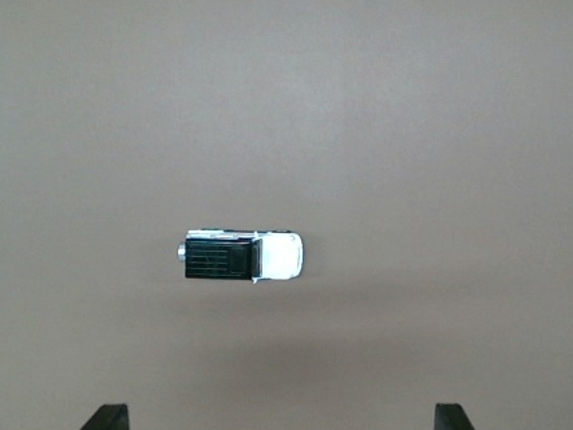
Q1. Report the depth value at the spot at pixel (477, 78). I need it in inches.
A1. 21.8 inches.

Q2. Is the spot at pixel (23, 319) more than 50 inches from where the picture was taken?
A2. Nope.

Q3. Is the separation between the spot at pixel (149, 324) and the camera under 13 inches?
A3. Nope.

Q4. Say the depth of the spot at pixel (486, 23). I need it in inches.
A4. 21.6 inches.

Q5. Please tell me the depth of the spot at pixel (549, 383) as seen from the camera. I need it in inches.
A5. 22.7 inches.

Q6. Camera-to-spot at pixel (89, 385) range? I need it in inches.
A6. 24.0 inches.

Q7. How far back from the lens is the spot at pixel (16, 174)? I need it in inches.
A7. 23.4 inches.

